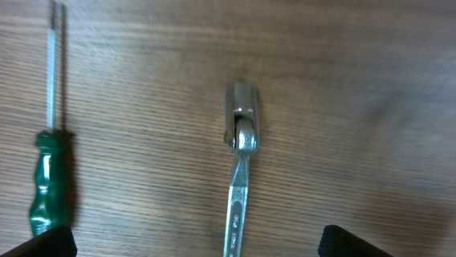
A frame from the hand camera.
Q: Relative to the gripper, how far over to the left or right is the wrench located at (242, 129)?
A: Around 0.8 in right.
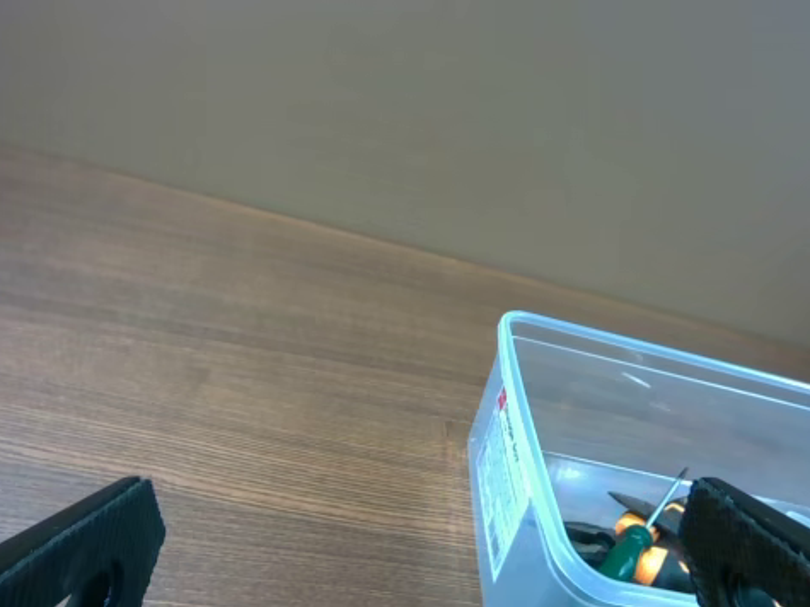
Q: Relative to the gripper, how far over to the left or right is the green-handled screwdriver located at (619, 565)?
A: Around 4.1 in right.
